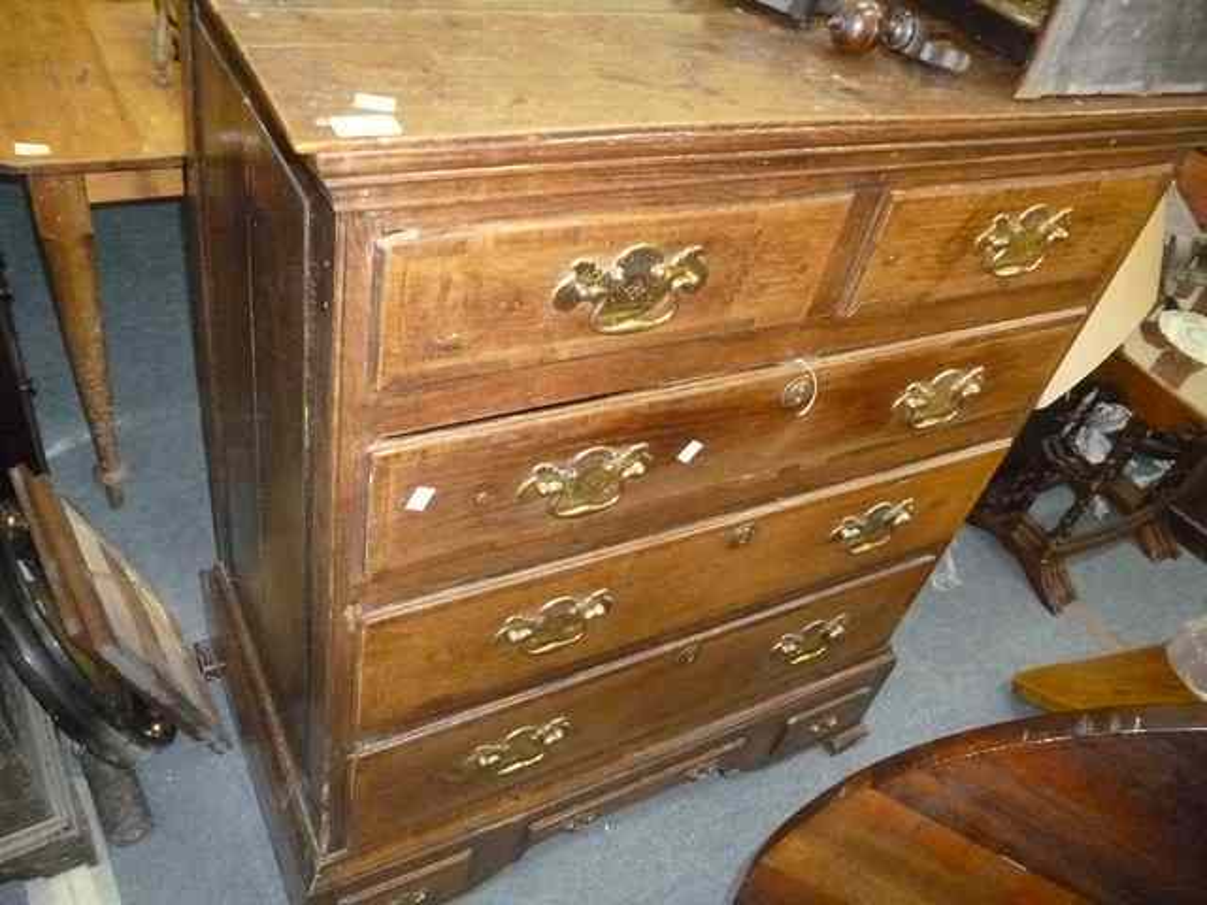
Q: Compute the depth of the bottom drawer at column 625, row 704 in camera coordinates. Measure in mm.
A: Approximately 1770 millimetres.
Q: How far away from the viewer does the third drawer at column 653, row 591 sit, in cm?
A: Approximately 160.5 centimetres.
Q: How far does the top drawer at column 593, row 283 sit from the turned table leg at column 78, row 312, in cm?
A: Approximately 111.3 centimetres.
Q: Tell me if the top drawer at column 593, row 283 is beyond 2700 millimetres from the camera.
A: No.
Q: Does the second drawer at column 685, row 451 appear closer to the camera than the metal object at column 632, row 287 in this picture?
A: No.
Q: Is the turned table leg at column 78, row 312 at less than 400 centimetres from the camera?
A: Yes.
